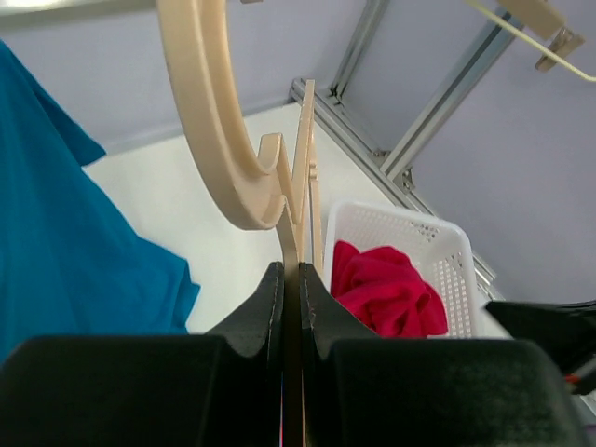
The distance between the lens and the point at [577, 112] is 0.540 m.
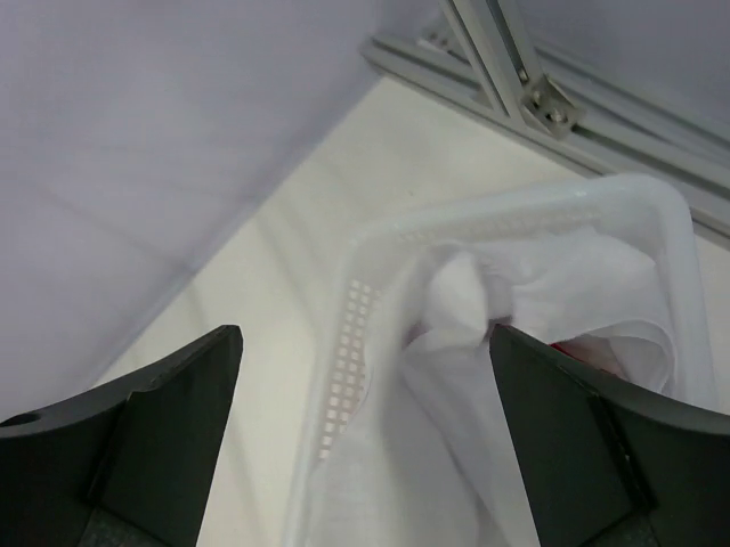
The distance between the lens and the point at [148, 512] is 0.090 m.
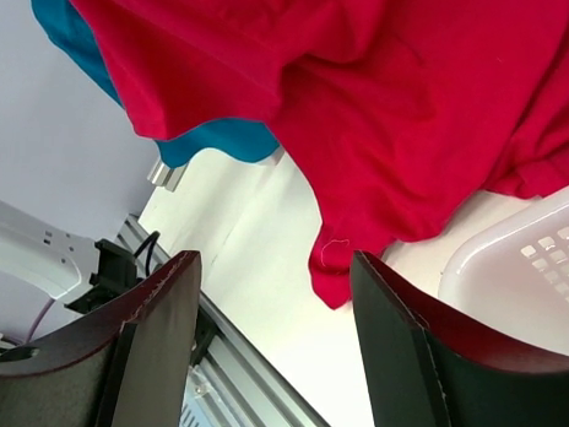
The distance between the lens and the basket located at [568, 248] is 0.263 m.
